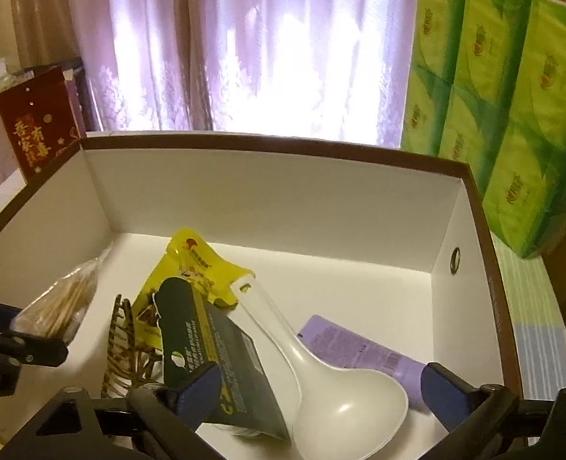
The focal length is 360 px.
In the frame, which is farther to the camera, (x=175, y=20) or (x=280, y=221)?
(x=175, y=20)

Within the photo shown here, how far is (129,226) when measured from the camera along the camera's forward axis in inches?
14.26

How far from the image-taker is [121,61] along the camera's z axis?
129.3cm

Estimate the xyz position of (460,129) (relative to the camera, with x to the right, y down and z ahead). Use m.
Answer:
(0.194, -0.119, 0.363)

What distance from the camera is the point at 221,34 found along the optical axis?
1.186 meters

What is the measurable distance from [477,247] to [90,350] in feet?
0.984

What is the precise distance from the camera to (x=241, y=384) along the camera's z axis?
19.2cm

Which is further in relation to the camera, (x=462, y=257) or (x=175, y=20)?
(x=175, y=20)

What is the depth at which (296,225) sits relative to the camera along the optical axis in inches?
12.19

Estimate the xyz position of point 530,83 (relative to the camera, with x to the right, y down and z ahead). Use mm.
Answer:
(216, -142, 254)

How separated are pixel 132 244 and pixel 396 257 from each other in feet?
0.855

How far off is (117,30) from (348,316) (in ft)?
4.858

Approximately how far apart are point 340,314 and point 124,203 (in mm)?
234

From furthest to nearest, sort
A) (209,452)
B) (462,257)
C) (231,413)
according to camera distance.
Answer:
1. (462,257)
2. (231,413)
3. (209,452)

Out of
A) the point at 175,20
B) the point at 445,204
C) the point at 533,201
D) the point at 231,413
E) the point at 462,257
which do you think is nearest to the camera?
the point at 231,413

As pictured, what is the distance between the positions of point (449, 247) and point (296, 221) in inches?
5.01

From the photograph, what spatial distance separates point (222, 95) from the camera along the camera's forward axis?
4.355ft

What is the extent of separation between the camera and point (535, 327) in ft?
0.850

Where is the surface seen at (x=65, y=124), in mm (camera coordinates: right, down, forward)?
(-298, -152, 419)

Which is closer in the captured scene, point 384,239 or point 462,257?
point 462,257

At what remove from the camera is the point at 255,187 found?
0.293 meters

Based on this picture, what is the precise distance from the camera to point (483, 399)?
7.9 centimetres

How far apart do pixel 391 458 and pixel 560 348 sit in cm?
18.9
